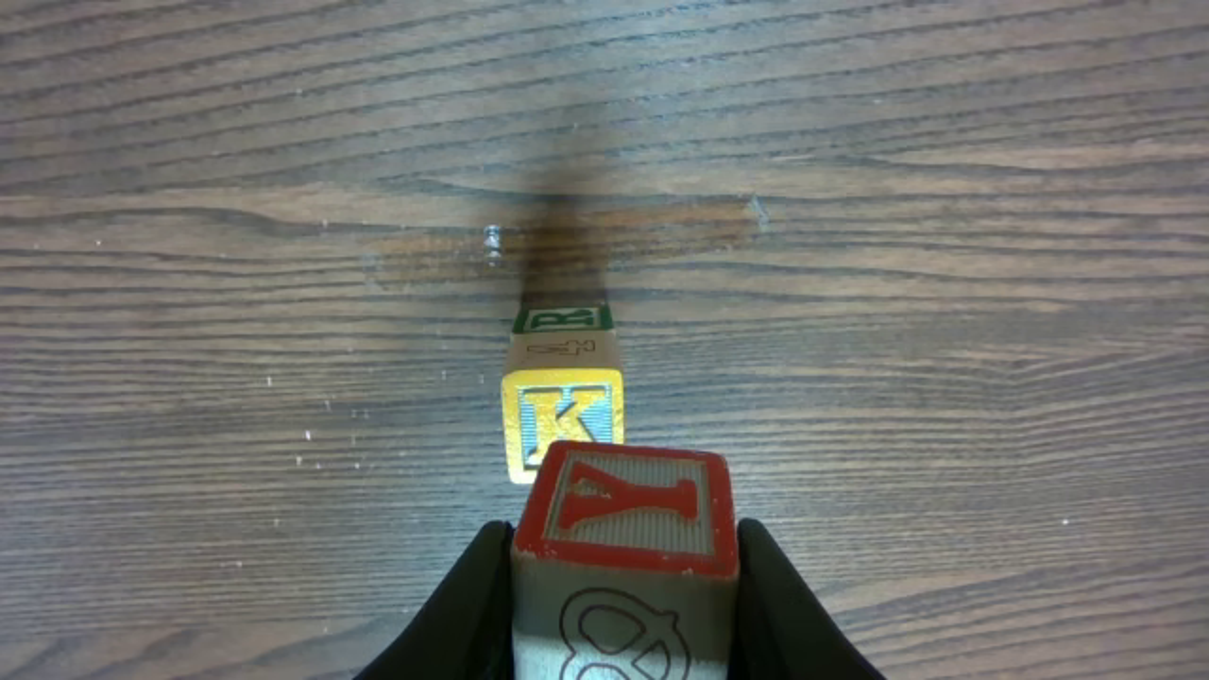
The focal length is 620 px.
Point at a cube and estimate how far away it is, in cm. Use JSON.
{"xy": [624, 544], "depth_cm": 8.1}
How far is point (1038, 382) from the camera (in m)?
0.221
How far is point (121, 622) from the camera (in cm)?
23.3
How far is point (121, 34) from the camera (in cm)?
17.5
